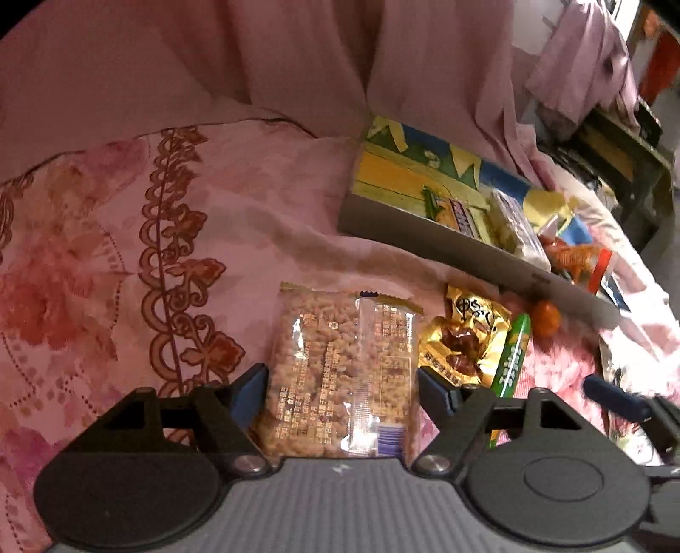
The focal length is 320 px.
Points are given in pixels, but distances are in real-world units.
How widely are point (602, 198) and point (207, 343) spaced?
0.783m

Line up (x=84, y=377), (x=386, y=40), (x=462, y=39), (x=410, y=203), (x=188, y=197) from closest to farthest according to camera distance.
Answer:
1. (x=84, y=377)
2. (x=188, y=197)
3. (x=410, y=203)
4. (x=386, y=40)
5. (x=462, y=39)

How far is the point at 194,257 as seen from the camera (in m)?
0.182

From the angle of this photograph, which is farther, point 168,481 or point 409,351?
point 409,351

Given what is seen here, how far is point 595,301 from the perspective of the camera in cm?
25.4

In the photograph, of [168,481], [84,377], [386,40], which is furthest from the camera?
[386,40]

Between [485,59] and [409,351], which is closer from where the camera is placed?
[409,351]

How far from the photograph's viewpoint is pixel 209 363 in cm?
14.9

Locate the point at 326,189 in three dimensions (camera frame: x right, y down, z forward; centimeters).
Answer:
(-1.5, -9.8, 28.0)

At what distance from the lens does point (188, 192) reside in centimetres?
20.6

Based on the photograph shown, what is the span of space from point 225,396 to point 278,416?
3.4 cm

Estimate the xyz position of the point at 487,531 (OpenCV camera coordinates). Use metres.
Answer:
(0.025, 0.040, 0.039)

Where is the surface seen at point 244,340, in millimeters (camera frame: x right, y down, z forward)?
(-53, 24, 163)

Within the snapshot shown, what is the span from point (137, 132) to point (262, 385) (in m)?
0.298

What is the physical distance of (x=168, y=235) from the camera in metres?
0.189

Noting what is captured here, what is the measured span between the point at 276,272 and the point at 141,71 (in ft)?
1.182

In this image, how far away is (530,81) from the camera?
588mm

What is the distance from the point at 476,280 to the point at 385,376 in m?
0.156

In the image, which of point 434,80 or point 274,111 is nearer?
point 274,111

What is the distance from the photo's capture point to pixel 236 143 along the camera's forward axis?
287mm

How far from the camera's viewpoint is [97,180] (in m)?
0.196

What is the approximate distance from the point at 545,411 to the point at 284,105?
0.460 m

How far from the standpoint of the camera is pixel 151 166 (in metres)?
0.228
